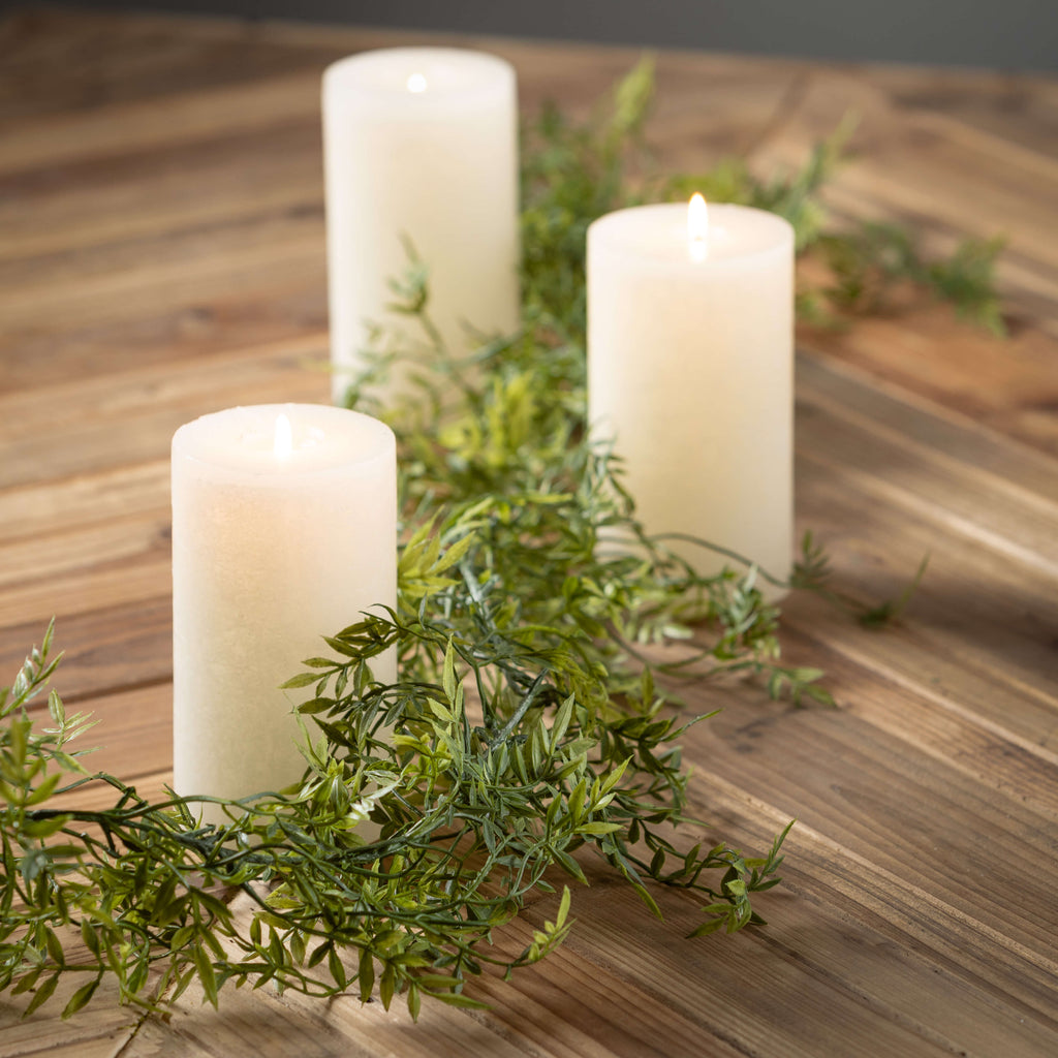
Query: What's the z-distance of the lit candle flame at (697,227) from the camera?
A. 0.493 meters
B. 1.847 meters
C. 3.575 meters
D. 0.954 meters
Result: D
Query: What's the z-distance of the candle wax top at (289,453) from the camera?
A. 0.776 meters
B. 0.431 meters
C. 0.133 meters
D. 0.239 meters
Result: A
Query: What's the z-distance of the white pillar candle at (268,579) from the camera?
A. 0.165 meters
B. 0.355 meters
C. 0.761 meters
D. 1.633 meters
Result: C
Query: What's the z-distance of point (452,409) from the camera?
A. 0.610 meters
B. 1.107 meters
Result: B
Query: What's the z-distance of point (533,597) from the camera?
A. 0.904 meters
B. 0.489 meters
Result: A
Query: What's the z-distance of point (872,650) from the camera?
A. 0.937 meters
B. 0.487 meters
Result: A
